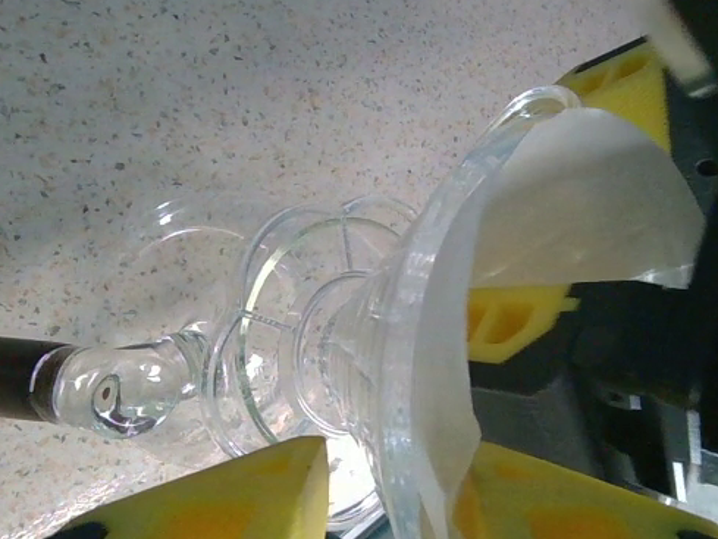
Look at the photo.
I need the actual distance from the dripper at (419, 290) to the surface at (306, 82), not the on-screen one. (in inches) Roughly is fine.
9 inches
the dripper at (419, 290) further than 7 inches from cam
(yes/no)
no
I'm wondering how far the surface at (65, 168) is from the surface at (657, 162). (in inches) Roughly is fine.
8 inches
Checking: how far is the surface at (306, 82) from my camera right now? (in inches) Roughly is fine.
12 inches
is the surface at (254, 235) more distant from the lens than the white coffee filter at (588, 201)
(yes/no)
yes
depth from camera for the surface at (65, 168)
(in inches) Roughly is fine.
9 inches
